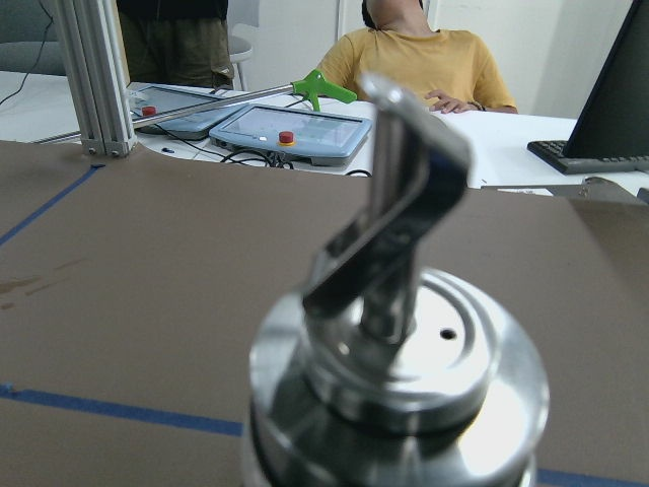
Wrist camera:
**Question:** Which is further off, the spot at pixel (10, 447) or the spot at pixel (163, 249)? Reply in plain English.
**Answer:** For the spot at pixel (10, 447) versus the spot at pixel (163, 249), the deeper object is the spot at pixel (163, 249).

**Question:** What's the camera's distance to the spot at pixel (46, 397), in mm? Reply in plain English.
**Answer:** The spot at pixel (46, 397) appears at a camera distance of 318 millimetres.

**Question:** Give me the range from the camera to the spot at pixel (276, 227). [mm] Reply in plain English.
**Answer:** The z-distance from the camera to the spot at pixel (276, 227) is 518 millimetres.

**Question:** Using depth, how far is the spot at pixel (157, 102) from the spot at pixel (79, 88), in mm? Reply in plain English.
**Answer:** As the crow flies, the spot at pixel (157, 102) to the spot at pixel (79, 88) is 504 millimetres.

